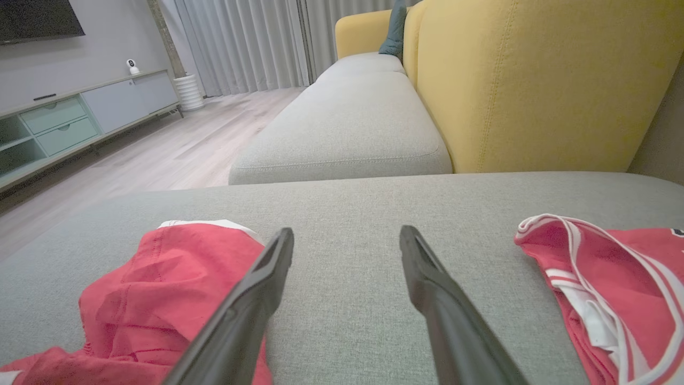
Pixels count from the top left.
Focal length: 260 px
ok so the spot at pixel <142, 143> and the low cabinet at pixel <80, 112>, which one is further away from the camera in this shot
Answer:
The spot at pixel <142, 143>
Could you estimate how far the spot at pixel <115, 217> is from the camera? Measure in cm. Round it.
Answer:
44 centimetres
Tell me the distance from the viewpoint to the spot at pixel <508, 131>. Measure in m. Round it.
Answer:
0.47 metres
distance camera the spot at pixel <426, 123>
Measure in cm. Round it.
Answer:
72 centimetres
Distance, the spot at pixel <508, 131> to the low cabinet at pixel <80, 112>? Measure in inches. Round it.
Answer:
107 inches
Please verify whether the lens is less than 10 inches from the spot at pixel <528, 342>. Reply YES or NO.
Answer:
YES
